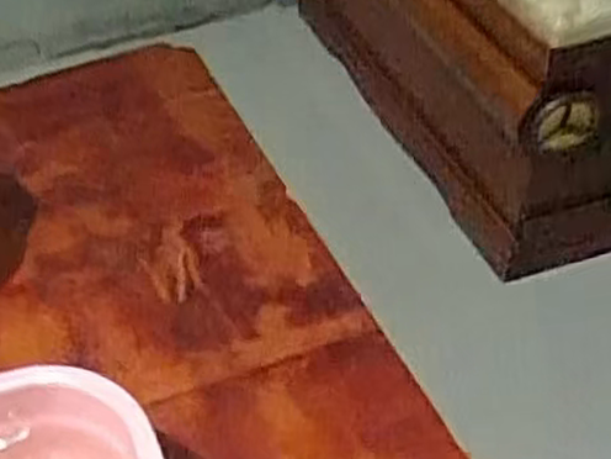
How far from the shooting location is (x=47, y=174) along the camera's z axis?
0.875 metres

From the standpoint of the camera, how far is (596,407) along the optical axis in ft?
5.463

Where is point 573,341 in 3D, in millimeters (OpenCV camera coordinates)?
(442, 187, 1647)

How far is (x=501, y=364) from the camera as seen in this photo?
1.676m

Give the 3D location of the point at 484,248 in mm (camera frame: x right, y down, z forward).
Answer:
(278, 31, 1537)

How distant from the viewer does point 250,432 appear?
0.688 metres

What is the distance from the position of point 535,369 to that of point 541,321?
106mm

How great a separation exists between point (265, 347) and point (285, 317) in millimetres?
33

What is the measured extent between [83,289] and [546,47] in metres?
0.652

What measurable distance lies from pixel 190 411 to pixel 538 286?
959 millimetres

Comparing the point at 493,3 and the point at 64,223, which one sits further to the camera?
the point at 493,3

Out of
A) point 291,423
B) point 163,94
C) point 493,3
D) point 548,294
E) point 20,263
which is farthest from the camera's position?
point 548,294

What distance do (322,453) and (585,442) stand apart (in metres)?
1.137

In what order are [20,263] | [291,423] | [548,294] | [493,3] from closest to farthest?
1. [291,423]
2. [20,263]
3. [493,3]
4. [548,294]

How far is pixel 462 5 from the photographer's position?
1.131m

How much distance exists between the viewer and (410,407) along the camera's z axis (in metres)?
0.708

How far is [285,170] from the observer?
1.702m

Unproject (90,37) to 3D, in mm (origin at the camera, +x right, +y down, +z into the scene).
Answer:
(-425, -381, 1856)

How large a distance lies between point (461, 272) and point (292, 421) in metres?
0.935

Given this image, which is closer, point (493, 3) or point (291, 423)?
point (291, 423)

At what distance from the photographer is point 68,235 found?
825mm

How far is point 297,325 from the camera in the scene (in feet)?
2.494

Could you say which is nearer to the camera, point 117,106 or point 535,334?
point 117,106
